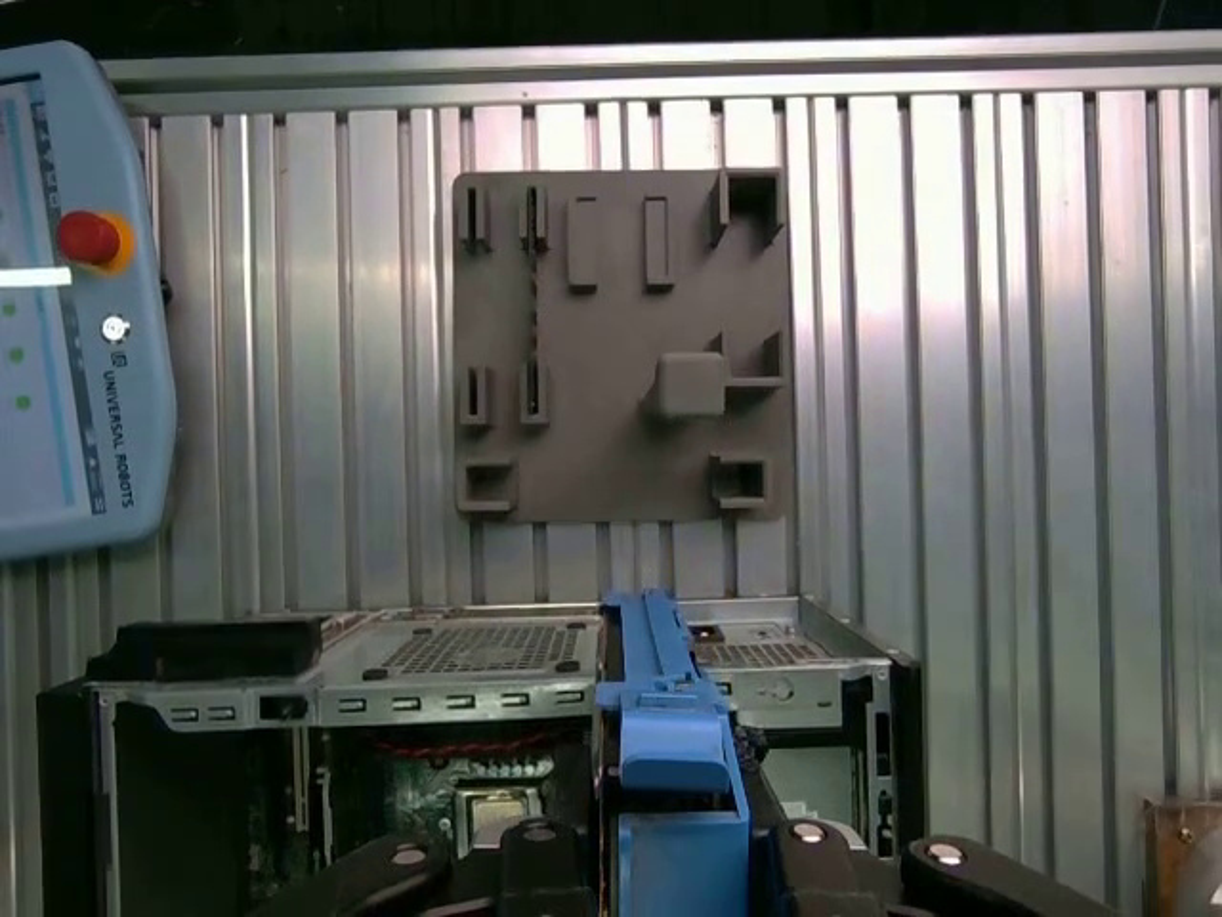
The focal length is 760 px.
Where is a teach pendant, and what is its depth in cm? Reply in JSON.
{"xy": [79, 306], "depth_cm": 43.4}
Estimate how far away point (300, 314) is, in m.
0.47
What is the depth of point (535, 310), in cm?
46.0
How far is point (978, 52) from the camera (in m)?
0.47
